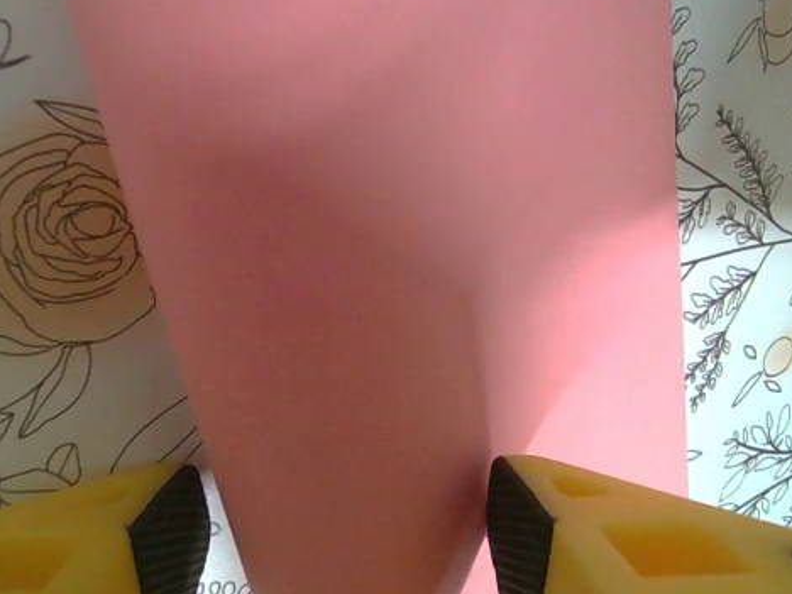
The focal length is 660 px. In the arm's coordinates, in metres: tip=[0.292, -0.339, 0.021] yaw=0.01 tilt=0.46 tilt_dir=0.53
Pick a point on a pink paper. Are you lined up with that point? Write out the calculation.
Pink paper: pixel (378, 56)
Where the gripper would land: (341, 485)
Error right in the picture ≈ 0.006 m
Error up in the picture ≈ 0.058 m
Picture right, in the arm's axes = (cos(yaw), sin(yaw)) = (cos(0.01), sin(0.01)) = (1.000, 0.010)
Picture up, in the arm's axes = (-sin(yaw), cos(yaw)) = (-0.010, 1.000)
Move = error right × picture right + error up × picture up = 0.006 × (1.000, 0.010) + 0.058 × (-0.010, 1.000) = (0.005, 0.058) m
Target = tip + move = (0.292, -0.339) + (0.005, 0.058) = (0.297, -0.281) m
Distance to move = √(0.005² + 0.058²) = 0.058 m
Lined up (within 0.02 m)? 0.058 ≥ 0.02, so no
